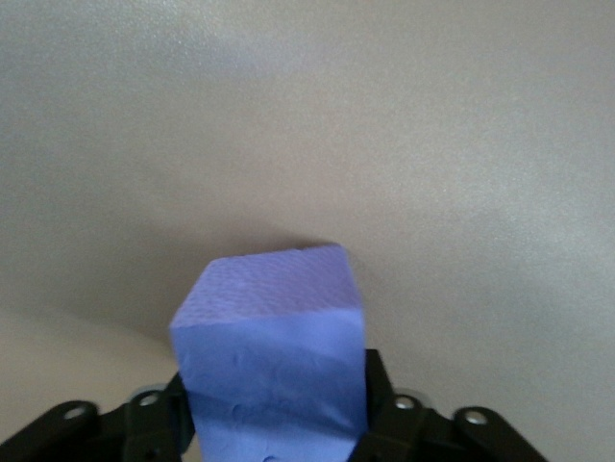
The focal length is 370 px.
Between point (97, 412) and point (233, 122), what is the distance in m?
0.111

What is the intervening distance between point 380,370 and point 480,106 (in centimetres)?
11.2

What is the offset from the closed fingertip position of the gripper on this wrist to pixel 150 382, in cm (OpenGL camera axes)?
(-6.9, -1.1, -1.8)

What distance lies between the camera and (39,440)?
0.093m

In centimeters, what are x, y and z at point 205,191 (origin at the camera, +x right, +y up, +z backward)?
(-4.5, 1.9, -15.8)

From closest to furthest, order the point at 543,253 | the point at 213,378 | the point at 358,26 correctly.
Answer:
the point at 213,378 < the point at 358,26 < the point at 543,253

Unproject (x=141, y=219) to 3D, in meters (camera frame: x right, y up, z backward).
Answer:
(-0.073, 0.007, -0.161)

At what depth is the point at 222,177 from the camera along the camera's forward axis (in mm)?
157

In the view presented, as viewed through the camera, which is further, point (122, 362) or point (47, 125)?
point (122, 362)

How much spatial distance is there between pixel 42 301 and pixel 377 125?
0.170m

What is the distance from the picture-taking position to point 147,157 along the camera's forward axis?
0.505ft

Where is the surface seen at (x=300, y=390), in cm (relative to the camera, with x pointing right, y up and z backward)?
(-0.3, -5.0, -11.9)

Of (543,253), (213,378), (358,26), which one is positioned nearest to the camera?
(213,378)

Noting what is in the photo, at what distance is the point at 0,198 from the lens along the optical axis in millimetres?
158

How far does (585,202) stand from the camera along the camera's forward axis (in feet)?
0.532

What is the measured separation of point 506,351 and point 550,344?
21 millimetres

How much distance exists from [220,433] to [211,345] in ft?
0.110

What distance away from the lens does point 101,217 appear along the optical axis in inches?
6.31

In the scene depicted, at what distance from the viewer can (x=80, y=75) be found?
14.5 centimetres

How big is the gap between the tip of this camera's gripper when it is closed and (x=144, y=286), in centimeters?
7.6

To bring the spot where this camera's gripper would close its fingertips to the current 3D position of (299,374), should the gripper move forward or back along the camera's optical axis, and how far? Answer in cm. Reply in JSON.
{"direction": "back", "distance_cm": 4.6}

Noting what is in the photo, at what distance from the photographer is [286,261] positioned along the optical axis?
0.503ft

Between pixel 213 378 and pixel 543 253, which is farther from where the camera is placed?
pixel 543 253

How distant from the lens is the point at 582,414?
0.192 metres

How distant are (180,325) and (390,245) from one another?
9.5 centimetres

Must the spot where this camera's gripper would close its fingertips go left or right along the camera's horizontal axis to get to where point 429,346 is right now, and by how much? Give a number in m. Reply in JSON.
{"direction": "right", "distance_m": 0.068}

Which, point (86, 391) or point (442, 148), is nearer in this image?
point (442, 148)
